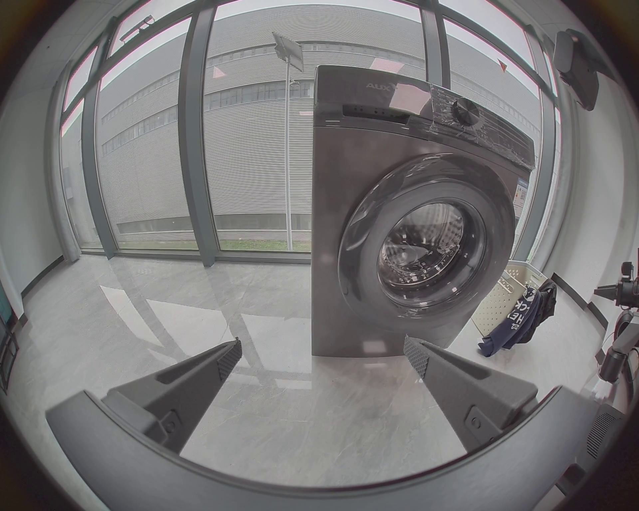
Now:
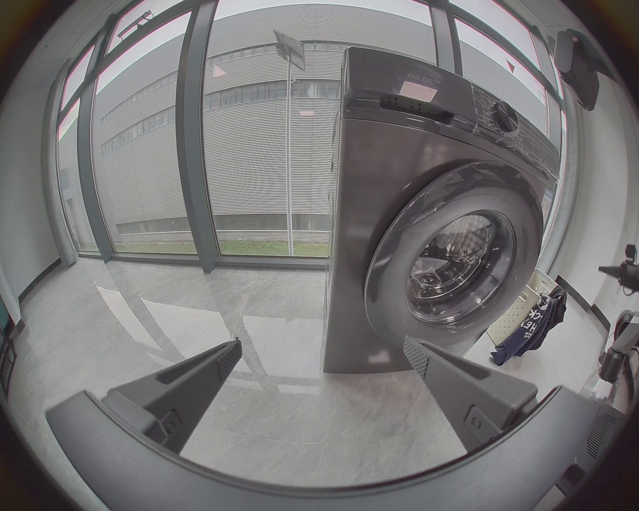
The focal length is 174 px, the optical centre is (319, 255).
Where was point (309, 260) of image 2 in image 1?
[304, 255]
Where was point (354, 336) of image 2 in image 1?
[336, 318]
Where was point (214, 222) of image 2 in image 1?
[214, 220]
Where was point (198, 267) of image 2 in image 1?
[198, 262]
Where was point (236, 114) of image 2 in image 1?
[235, 117]
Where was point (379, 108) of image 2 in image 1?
[344, 117]
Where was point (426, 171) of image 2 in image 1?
[388, 168]
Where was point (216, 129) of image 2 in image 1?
[216, 131]
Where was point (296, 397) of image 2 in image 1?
[286, 378]
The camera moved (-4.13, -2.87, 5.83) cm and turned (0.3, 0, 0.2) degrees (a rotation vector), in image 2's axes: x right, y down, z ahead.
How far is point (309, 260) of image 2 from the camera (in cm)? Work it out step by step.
Match in image 1: (304, 255)
Lens distortion: small
Without the rotation = (304, 255) rotated by (-0.3, 0, -0.2) degrees = (304, 256)
Shift in x = 304 - 309 = -5 px, too small to triangulate
Depth ≈ 115.9 cm
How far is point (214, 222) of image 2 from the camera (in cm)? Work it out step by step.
Match in image 1: (214, 220)
Lens distortion: too large to triangulate
Depth ≈ 106.0 cm
